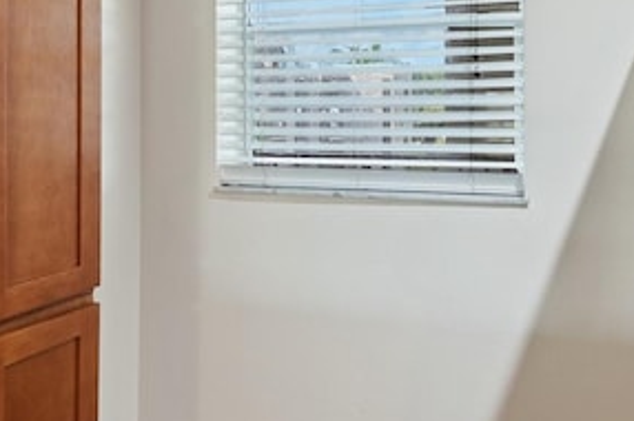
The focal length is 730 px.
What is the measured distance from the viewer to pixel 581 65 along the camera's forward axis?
187cm

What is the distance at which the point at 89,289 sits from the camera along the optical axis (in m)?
1.72

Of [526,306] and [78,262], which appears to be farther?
[526,306]

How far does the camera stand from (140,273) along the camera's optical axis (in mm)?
2591

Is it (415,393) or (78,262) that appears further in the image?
(415,393)

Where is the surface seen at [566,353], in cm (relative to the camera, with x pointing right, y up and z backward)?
(68, -38, -199)

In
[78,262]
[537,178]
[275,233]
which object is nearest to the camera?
[78,262]

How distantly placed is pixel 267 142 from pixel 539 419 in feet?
3.75

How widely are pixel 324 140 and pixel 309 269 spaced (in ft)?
1.32

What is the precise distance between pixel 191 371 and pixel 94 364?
0.84 meters

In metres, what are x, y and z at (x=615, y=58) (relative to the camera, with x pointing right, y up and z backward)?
(0.79, 0.40, -1.83)

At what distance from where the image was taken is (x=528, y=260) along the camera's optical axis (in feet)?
6.59

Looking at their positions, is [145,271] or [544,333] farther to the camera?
[145,271]

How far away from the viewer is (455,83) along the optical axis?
2.04 metres

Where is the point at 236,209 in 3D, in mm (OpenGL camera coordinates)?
(-254, 11, -2401)

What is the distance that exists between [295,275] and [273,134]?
0.45 m

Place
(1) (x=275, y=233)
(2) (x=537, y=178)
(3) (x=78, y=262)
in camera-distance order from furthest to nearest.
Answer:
1. (1) (x=275, y=233)
2. (2) (x=537, y=178)
3. (3) (x=78, y=262)

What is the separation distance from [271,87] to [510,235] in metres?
0.87

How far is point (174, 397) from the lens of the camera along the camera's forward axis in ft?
8.52

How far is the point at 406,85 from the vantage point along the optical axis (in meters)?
2.10

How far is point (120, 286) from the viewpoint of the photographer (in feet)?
8.24

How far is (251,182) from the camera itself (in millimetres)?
2373

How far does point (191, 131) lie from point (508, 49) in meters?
1.07
